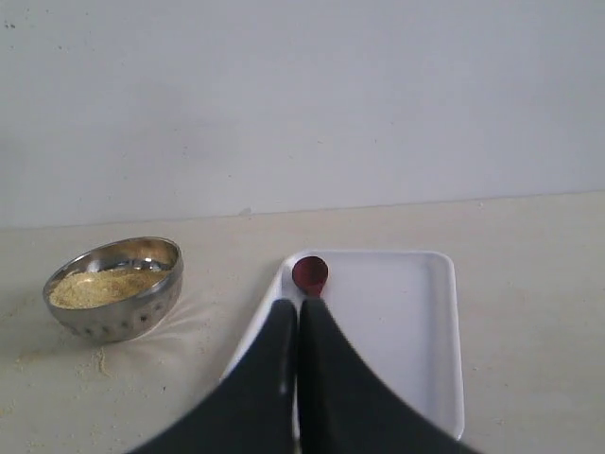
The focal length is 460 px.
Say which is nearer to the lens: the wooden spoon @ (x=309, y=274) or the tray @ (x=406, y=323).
That would be the tray.

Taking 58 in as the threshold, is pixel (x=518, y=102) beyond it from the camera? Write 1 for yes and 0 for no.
0

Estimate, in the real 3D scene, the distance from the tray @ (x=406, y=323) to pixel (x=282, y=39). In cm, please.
38.4 cm or so.

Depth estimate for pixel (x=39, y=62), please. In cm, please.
The depth is 67.5 cm.

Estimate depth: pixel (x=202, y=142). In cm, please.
About 69.5 cm from the camera.

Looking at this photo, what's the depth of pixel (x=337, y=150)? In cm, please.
66.7 cm from the camera.

